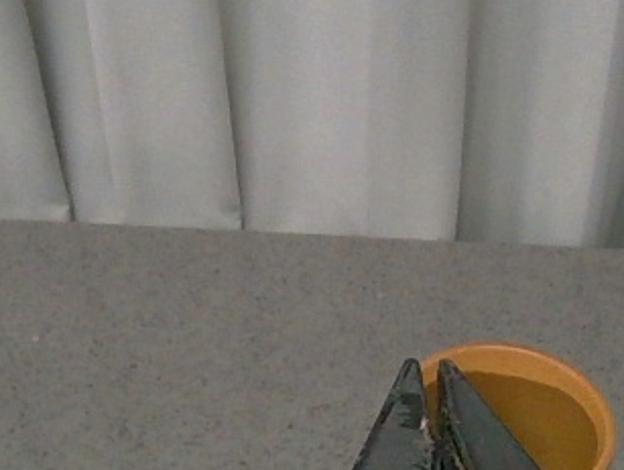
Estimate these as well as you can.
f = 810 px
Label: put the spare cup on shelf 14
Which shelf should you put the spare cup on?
The spare cup should go on shelf 14.
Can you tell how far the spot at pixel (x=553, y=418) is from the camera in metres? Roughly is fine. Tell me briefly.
Looks like 0.33 m.
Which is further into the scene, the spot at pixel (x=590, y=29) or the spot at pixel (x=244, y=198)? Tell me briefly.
Looks like the spot at pixel (x=244, y=198).
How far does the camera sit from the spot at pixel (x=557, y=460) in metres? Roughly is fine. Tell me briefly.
Somewhere near 0.33 m.
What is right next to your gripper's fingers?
An orange round container
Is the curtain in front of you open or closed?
Closed
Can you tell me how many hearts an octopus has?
An octopus has three hearts.
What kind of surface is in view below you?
A grey speckled surface
